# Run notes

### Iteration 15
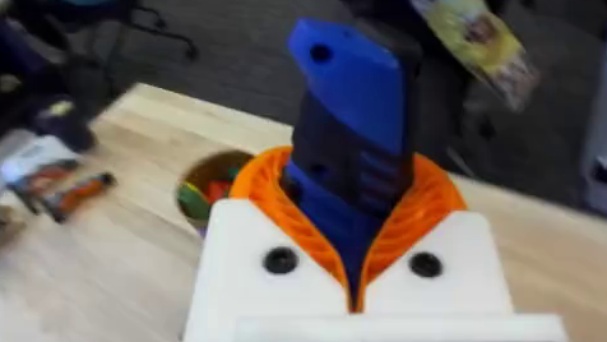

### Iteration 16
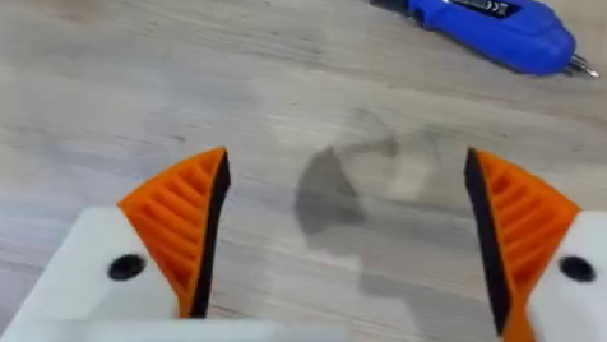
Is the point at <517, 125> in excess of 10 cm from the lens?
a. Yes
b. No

a.

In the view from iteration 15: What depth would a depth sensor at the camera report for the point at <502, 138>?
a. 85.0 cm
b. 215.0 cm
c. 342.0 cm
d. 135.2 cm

b.

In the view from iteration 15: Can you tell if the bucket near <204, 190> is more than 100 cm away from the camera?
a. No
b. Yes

a.

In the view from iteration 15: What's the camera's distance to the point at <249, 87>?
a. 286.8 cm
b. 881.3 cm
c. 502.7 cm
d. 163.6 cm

a.

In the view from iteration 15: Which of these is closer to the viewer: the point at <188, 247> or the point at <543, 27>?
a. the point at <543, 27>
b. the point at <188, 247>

b.

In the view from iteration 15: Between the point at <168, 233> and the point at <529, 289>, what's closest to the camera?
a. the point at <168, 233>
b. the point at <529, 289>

b.

